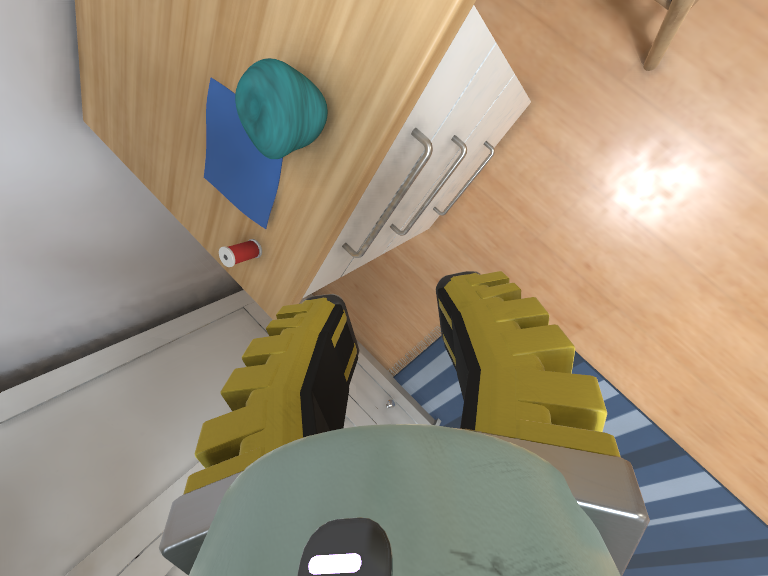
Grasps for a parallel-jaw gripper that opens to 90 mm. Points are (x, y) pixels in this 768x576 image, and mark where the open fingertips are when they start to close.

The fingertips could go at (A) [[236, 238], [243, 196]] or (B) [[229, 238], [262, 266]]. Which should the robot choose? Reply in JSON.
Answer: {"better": "B", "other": "finger_hits_object"}

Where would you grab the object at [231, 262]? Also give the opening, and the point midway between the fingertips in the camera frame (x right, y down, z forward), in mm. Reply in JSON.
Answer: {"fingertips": [[239, 234], [252, 267]], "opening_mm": 48, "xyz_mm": [-192, -51, 420]}

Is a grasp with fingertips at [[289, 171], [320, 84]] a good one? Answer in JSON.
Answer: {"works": false, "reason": "slips"}

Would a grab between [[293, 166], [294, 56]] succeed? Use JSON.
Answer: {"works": true}

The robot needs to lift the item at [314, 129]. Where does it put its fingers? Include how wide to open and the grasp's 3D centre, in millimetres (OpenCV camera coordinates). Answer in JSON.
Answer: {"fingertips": [[283, 54], [285, 163]], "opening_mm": 90, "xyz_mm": [-95, -166, 287]}

